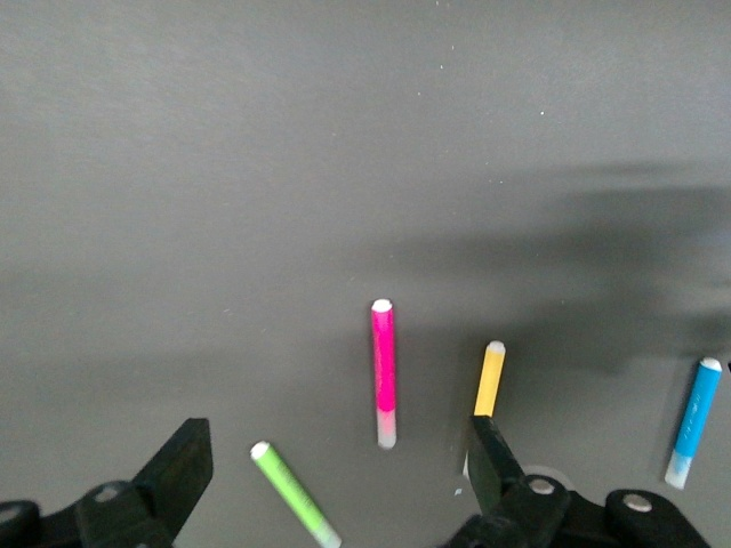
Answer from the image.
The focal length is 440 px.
[request] If you guide a person facing the camera toward the yellow marker at pixel (489, 381) by clock directions, with 12 straight ahead, is it closer to 9 o'clock or 3 o'clock? Answer in JSON.
[reply] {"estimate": "9 o'clock"}
[request] Measuring the yellow marker at pixel (489, 381)'s sideways offset from the gripper along the camera's left-to-right axis, is it positive or negative? Answer in JSON.
[reply] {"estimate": "positive"}
[request] Plotting raw top-origin pixel (x, y) centers on a standard y-up chart, which point sits nearer the chart's bottom, the green marker at pixel (292, 493) or the pink marker at pixel (385, 372)? Answer in JSON.
[reply] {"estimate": "the pink marker"}
[request] Would the green marker at pixel (292, 493) survive a crop that discards everything to the left of the gripper? Answer in JSON.
[reply] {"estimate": "no"}
